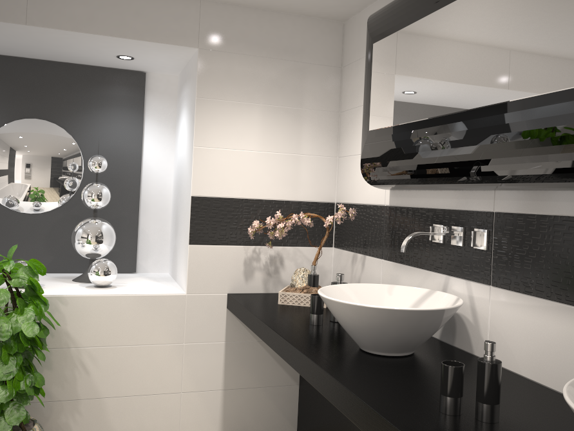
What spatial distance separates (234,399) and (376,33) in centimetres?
219

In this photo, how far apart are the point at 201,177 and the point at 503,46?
1.96 meters

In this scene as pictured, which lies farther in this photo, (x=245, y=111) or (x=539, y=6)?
(x=245, y=111)

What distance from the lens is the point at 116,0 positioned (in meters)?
3.09

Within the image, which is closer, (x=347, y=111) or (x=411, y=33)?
(x=411, y=33)

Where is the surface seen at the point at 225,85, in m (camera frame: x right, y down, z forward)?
(-0.36, -0.75, 3.29)

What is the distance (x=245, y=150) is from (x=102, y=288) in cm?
115

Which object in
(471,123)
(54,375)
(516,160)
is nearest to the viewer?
(516,160)

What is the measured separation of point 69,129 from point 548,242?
10.1 ft

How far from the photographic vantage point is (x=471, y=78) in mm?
1853

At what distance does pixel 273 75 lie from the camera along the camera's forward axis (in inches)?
133

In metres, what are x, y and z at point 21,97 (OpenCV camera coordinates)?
(-1.72, -0.76, 3.71)

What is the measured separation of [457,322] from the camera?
7.62 feet

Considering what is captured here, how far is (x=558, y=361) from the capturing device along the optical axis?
1.81 metres

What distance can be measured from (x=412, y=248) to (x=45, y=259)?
2456 mm

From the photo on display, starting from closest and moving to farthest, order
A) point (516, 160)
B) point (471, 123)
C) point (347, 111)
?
point (516, 160) < point (471, 123) < point (347, 111)

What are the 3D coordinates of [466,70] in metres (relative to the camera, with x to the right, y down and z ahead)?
(0.60, -0.48, 1.88)

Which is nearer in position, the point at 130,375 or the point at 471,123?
the point at 471,123

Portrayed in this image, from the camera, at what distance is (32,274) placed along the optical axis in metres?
2.79

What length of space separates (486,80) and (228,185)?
184cm

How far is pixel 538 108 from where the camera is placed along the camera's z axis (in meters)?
1.57

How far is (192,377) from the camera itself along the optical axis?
10.9ft

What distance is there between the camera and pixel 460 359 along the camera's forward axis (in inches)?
84.7
